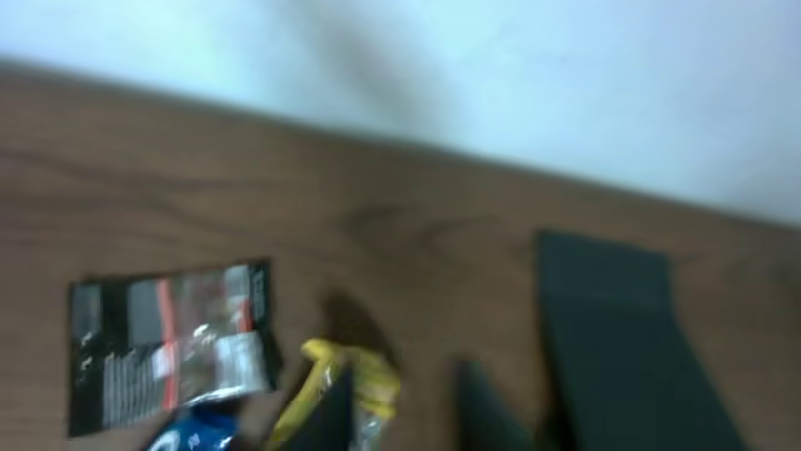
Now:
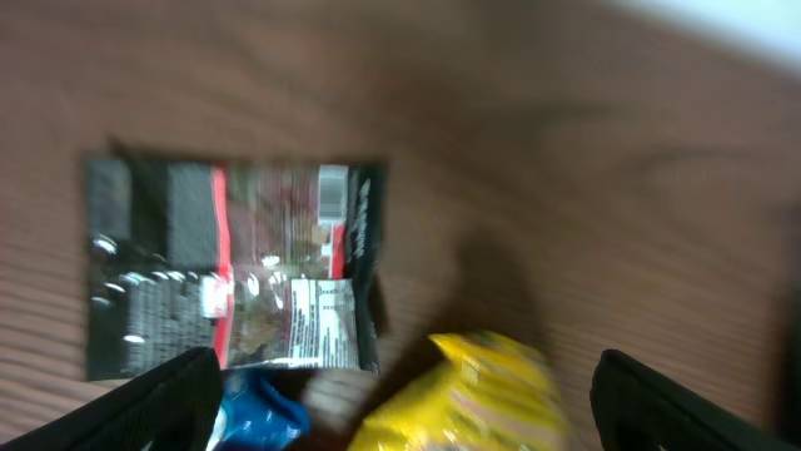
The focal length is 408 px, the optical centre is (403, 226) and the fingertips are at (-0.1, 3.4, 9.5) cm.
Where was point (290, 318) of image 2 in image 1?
[218, 364]
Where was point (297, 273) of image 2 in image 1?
[219, 334]
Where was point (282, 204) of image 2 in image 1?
[204, 295]
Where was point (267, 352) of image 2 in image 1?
[203, 392]
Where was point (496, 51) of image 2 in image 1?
[328, 187]
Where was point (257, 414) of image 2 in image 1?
[201, 429]
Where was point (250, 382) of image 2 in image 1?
[194, 413]
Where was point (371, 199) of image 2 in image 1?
[264, 281]
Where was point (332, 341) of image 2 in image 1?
[248, 373]
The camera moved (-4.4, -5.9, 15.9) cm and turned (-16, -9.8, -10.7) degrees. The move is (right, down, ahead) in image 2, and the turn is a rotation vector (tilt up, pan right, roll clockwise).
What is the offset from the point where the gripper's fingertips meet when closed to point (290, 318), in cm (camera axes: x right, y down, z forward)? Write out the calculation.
Match in image 1: (218, 364)
Lens distortion: small
Without the rotation = (218, 364) rotated by (16, 9.8, 10.7) degrees = (293, 215)
Disparity in y = 215 - 318 = -103 px
Pixels from centre = 215 - 226 = -11 px
Depth = (focal length · move down - pixels from centre · move ahead) / disparity = (408 · (-5.9) - (-11) · 15.9) / (-103) = (-2407.2 - (-174.9)) / (-103) = -2232.3 / (-103) = 21.7 cm
Right of the camera = (x - centre x) · depth / focal length = (290 - 403) · 21.7 / 408 = -6.0 cm
Down from the camera = (y - centre y) · depth / focal length = (318 - 226) · 21.7 / 408 = 4.9 cm
From the fingertips = (right, down, depth) - fingertips = (-6.0, 4.9, 21.7) - (-0.1, 3.4, 9.5) = (-5.9, 1.5, 12.2) cm
Between the fingers? no
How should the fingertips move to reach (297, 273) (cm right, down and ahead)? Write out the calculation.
Match in image 1: (219, 334)
Lens distortion: small
Without the rotation = (219, 334) rotated by (16, 9.8, 10.7) degrees = (296, 189)
Disparity in y = 189 - 273 = -84 px
Pixels from centre = 189 - 226 = -37 px
Depth = (focal length · move down - pixels from centre · move ahead) / disparity = (408 · (-5.9) - (-37) · 15.9) / (-84) = (-2407.2 - (-588.3)) / (-84) = -1818.9 / (-84) = 21.7 cm
Right of the camera = (x - centre x) · depth / focal length = (297 - 403) · 21.7 / 408 = -5.6 cm
Down from the camera = (y - centre y) · depth / focal length = (273 - 226) · 21.7 / 408 = 2.5 cm
From the fingertips = (right, down, depth) - fingertips = (-5.6, 2.5, 21.7) - (-0.1, 3.4, 9.5) = (-5.5, -0.9, 12.2) cm
Between the fingers? no
